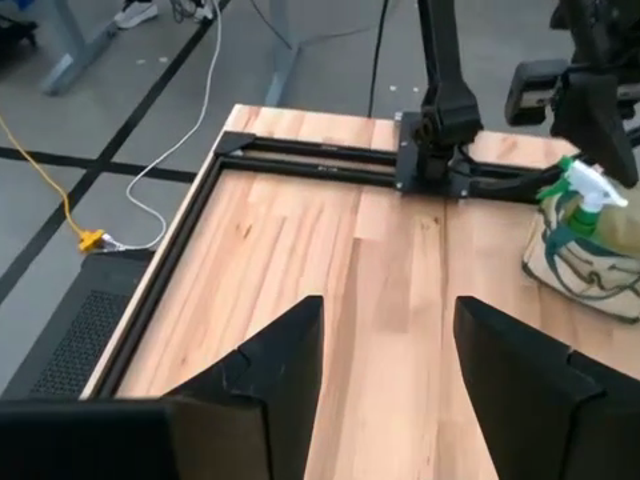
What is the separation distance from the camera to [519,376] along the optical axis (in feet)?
0.229

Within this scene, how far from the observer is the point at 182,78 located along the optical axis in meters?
2.516

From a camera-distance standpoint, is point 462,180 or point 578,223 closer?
point 578,223

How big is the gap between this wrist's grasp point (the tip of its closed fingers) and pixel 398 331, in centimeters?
48.1

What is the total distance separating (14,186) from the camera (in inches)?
78.80

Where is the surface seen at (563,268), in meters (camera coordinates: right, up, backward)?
(0.305, -0.036, -0.516)

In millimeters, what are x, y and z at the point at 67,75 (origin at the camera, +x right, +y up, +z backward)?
(-1400, 916, -2502)

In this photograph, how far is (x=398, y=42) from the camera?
2.710 m

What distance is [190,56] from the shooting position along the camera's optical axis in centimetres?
265.6

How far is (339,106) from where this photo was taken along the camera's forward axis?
2313 millimetres

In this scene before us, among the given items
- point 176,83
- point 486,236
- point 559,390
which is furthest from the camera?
point 176,83

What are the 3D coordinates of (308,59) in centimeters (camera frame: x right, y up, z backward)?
(-6.4, 108.2, -260.0)

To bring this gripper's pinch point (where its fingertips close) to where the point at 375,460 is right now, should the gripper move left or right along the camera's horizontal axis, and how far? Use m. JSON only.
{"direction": "right", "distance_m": 0.044}

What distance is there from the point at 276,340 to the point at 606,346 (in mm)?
617

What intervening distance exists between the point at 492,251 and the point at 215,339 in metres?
0.424

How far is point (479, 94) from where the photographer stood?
237.4 centimetres

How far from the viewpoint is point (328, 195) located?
73.1 centimetres

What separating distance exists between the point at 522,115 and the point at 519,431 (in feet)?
1.036

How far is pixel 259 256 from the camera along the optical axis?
2.151ft

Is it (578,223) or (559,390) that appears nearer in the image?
(559,390)

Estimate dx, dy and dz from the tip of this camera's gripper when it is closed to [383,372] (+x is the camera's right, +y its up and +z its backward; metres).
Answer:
(0.062, -0.147, -0.428)

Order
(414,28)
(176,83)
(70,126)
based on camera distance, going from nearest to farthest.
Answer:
(70,126) < (176,83) < (414,28)

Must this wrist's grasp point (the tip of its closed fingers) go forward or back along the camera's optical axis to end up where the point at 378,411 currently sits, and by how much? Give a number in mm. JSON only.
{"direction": "forward", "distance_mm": 399}

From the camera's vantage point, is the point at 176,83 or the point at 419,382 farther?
the point at 176,83

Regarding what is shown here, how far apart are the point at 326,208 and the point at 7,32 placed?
9.376 ft

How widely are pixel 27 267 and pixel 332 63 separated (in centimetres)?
186.0

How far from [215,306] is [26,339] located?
127.2cm
